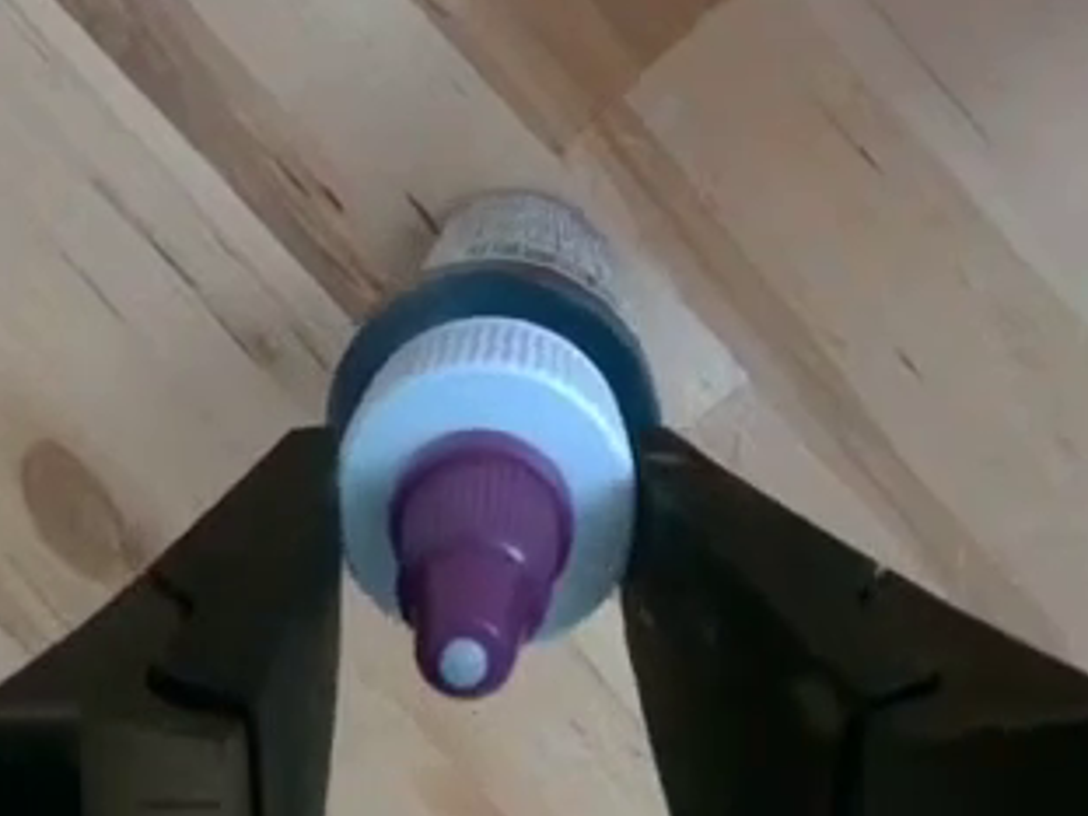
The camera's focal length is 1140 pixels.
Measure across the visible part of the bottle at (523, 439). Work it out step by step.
Physical size: about 3.1 cm
Opposite edges: (337, 464), (657, 422)
Size in pixels = sqrt((657 - 337)^2 + (464 - 422)^2) = 323 px
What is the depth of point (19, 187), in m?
0.201
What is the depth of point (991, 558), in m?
0.189
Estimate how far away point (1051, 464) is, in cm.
18.4
